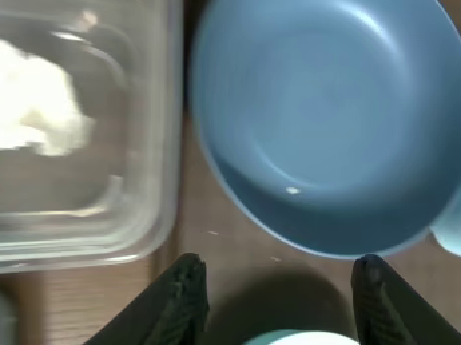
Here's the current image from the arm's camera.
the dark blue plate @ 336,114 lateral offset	4.2 cm to the right
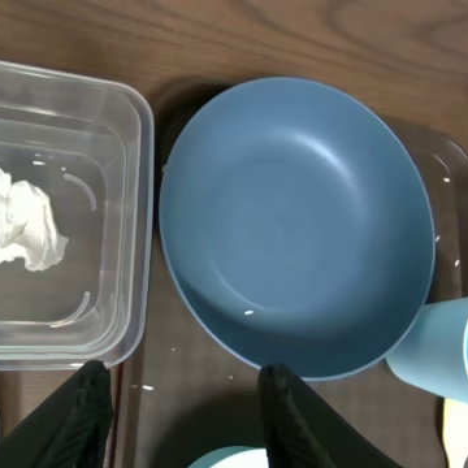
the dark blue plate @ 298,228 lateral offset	8.8 cm to the right
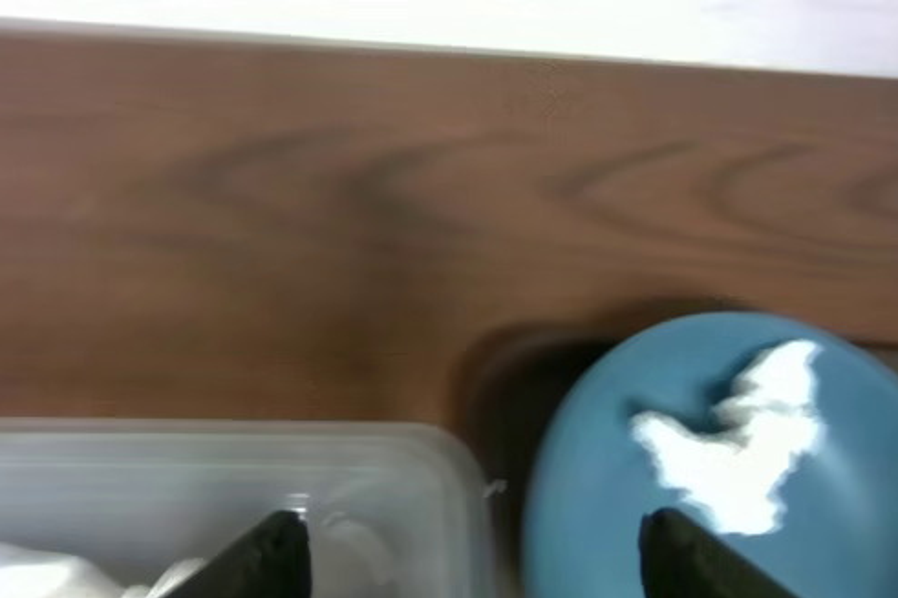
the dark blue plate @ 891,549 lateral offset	18.4 cm to the right
